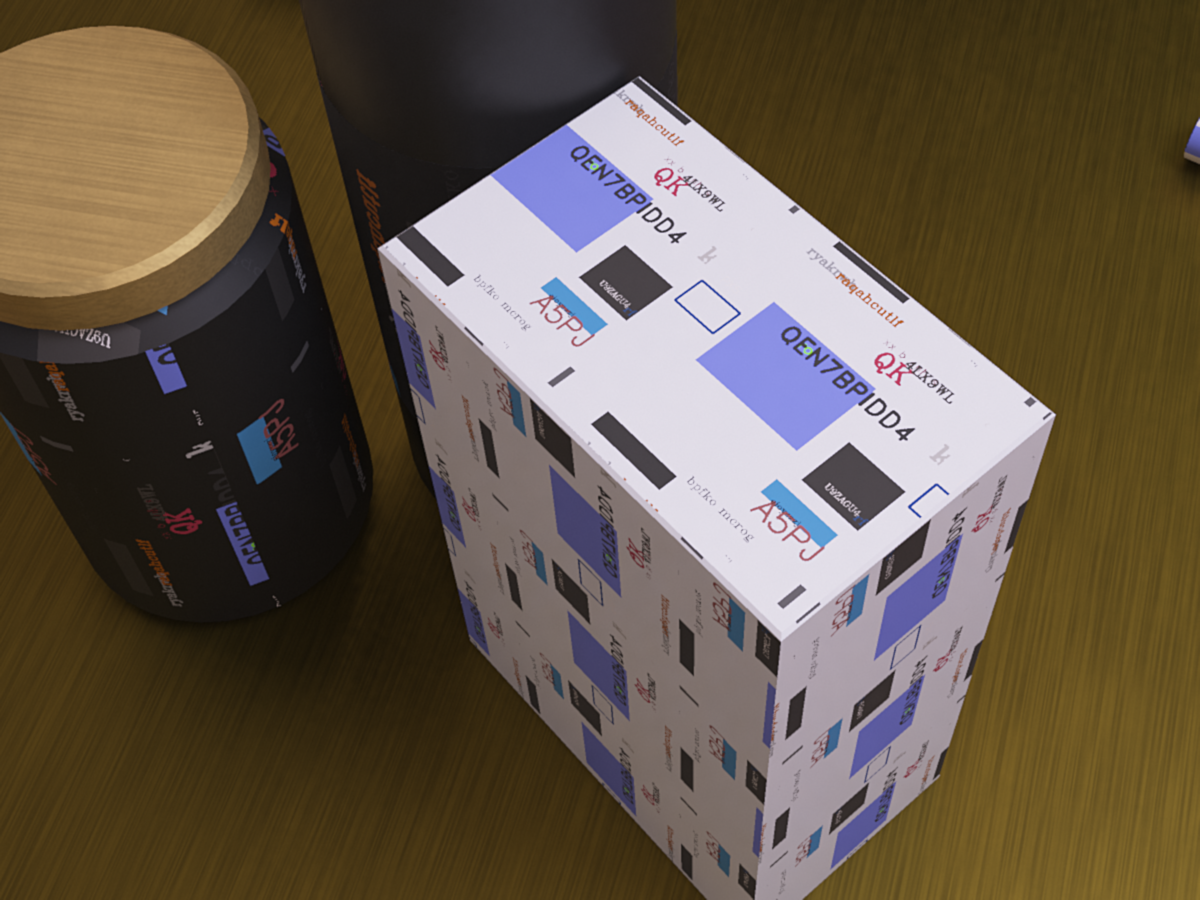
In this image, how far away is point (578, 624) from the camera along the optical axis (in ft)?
1.186

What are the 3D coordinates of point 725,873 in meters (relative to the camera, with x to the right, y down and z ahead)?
(0.028, 0.094, 0.387)

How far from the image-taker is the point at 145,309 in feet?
1.156

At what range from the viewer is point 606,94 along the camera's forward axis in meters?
0.339

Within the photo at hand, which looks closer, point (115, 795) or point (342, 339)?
point (115, 795)

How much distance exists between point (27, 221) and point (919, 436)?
0.184 meters

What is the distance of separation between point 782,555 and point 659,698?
2.98 inches

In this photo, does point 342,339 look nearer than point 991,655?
No

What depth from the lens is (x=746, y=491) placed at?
28.7 cm

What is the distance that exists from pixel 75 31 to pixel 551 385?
0.155 metres

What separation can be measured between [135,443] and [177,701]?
3.73 inches

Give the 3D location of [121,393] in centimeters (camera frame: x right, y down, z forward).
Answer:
(-10.1, -1.2, 36.7)

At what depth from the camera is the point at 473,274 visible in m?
0.314

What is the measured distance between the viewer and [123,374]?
1.186ft

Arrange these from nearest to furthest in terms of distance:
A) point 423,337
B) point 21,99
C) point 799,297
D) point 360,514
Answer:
point 799,297, point 423,337, point 21,99, point 360,514

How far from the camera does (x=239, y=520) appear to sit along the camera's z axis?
0.419 metres

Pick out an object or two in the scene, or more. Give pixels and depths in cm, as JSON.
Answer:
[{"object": "box", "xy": [709, 488], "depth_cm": 28.8}]

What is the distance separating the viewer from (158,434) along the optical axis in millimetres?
381
